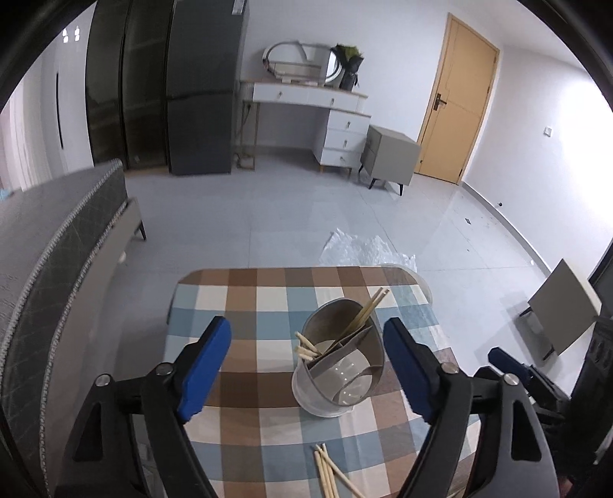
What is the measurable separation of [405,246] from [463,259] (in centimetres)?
46.2

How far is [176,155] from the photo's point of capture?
1.427m

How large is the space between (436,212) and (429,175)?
1.067m

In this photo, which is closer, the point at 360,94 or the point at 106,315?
the point at 106,315

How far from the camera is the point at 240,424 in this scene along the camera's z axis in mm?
292

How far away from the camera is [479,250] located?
1466mm

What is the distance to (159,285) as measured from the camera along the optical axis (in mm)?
850

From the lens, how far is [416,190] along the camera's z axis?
204.0 cm

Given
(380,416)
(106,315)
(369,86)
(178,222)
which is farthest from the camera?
(369,86)

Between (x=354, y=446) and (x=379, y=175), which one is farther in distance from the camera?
(x=379, y=175)

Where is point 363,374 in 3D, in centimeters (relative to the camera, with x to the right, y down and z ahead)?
(7.7, 15.0, 28.1)

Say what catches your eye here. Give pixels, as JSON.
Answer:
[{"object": "holder", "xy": [337, 367]}]

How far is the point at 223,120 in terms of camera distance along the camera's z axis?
4.419 ft

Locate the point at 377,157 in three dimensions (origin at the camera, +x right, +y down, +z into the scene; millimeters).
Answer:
(541, -782, 1607)

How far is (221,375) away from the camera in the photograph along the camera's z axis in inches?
13.61

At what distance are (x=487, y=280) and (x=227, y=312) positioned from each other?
1.551 metres

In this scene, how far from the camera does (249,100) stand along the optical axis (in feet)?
4.337

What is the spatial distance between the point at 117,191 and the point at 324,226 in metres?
1.080
